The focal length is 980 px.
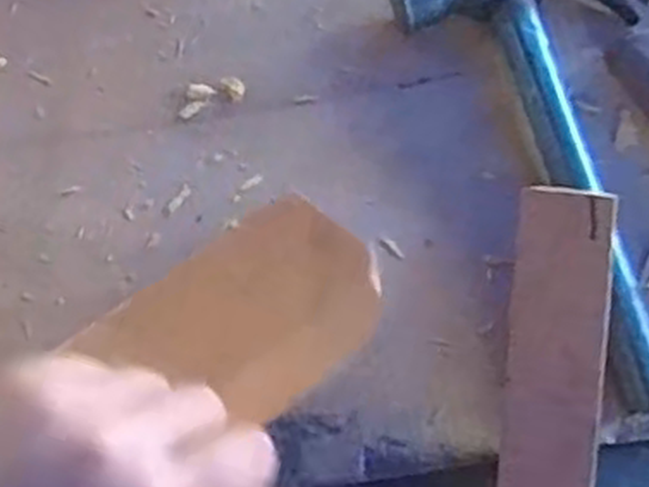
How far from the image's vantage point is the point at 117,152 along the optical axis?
487 millimetres

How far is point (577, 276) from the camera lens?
15.32 inches

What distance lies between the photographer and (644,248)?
1.498 feet

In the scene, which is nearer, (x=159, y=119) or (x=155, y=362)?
(x=155, y=362)

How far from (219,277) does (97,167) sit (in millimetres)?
113

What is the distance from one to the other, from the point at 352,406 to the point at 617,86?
0.206m

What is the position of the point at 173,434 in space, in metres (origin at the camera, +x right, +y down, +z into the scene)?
(-0.047, 0.059, 0.304)

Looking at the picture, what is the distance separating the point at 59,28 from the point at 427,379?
267 mm

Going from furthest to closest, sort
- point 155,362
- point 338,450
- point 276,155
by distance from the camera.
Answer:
1. point 276,155
2. point 338,450
3. point 155,362

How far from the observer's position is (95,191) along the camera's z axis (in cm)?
47.8

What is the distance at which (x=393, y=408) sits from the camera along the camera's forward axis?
43.7 cm

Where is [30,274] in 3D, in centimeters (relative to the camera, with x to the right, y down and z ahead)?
(-14.0, 1.5, 46.5)

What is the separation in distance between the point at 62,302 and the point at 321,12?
198 mm

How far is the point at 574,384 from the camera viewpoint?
392 mm

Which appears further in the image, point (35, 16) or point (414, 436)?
point (35, 16)

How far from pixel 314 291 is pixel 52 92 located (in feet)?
0.688

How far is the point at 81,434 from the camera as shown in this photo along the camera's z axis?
0.946ft

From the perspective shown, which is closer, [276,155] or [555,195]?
[555,195]

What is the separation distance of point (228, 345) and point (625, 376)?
0.172m

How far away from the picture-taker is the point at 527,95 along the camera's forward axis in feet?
1.548

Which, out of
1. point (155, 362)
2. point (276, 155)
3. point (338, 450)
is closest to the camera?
point (155, 362)

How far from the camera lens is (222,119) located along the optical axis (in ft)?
1.609

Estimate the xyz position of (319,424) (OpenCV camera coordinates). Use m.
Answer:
(-0.002, 0.079, 0.435)
